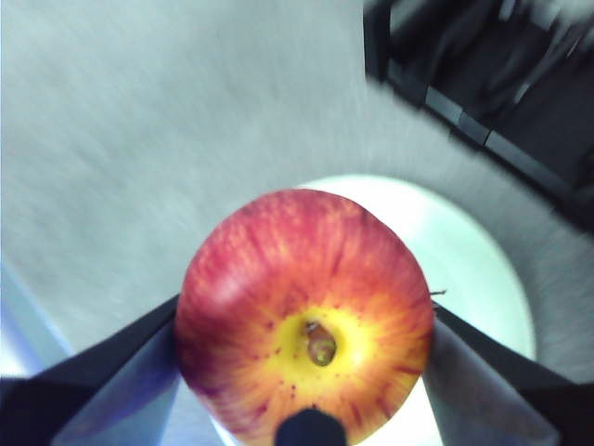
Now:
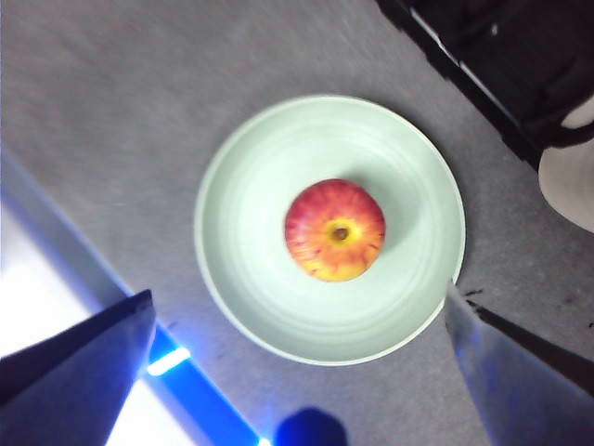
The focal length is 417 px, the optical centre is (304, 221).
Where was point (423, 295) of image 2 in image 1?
hidden
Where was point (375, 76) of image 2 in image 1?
[397, 159]
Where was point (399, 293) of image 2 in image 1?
hidden
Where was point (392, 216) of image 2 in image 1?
hidden
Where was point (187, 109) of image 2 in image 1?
[197, 207]
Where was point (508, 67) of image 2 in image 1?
[546, 137]
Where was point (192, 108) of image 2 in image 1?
[202, 206]
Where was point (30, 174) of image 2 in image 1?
[27, 286]
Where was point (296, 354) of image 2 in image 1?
out of view
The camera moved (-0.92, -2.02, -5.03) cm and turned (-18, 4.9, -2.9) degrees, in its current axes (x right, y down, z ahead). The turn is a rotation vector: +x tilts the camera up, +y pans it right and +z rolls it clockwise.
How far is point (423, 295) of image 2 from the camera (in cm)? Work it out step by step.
Match in image 1: hidden, so can't triangulate
Depth by eye ≈ 31.6 cm
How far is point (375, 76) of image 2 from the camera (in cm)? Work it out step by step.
Match in image 1: (397, 159)
Lens distortion: small
Without the rotation = (397, 159) rotated by (18, -4.9, 2.9) degrees = (374, 20)
Disparity in y = 20 − 76 = -56 px
Pixels from centre = 20 − 221 = -201 px
Depth = (focal length × move down − pixels from centre × move ahead) ÷ disparity = (417 × (-2.02) − (-201) × (-5.03)) ÷ (-56) = (-842.34 − 1011.03) ÷ (-56) = -1853.37 ÷ (-56) = 33.1 cm
